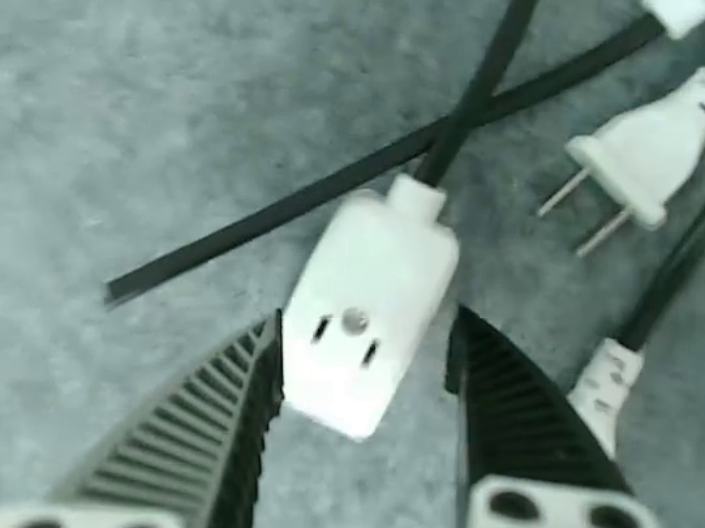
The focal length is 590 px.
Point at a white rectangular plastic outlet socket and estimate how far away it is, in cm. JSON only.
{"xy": [375, 275], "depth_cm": 14.1}
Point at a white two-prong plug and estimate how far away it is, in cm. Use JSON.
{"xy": [648, 158], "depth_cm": 14.6}
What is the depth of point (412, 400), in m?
0.162
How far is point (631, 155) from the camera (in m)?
0.146
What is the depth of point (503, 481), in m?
0.081
